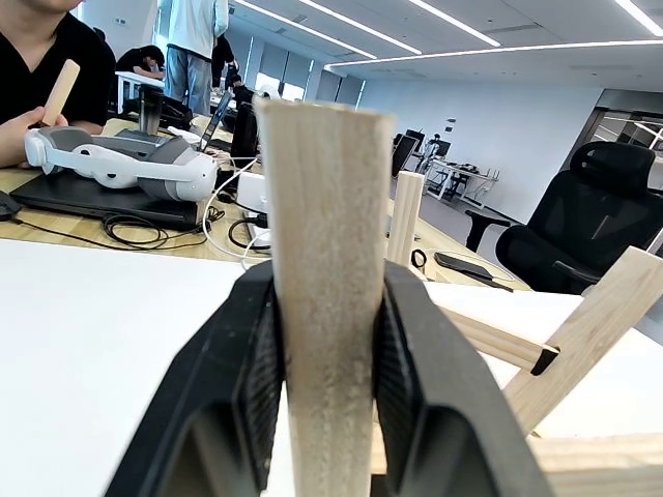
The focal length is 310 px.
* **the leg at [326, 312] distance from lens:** 70 mm
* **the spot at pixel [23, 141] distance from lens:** 551 mm
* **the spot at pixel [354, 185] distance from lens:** 63 mm
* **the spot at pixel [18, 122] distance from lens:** 550 mm
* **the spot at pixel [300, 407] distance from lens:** 81 mm
